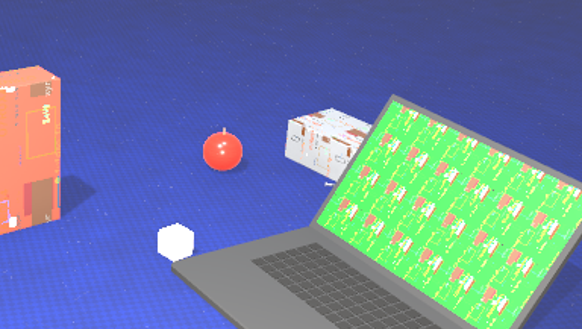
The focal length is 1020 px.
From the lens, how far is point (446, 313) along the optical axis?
127.9 cm

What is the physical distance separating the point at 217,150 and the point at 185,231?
26.4 centimetres

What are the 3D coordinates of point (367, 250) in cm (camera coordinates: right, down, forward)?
(10.2, 11.6, 138.5)

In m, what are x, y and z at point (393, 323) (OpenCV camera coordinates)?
(0.123, 0.193, 1.247)

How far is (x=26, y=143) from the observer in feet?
4.388

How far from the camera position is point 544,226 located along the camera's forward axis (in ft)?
4.090

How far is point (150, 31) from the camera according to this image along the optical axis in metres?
2.282

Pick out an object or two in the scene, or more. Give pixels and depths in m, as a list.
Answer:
- cube (175,241): 1.337 m
- laptop (403,263): 1.343 m

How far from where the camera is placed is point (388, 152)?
142.8 centimetres

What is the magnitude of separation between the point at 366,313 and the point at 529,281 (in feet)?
0.636

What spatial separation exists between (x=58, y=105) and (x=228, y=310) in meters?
0.370

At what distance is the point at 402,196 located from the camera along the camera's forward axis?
4.547ft

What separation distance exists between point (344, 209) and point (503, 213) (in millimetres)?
237

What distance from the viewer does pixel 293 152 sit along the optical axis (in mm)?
1694

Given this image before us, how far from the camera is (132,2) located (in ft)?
8.149
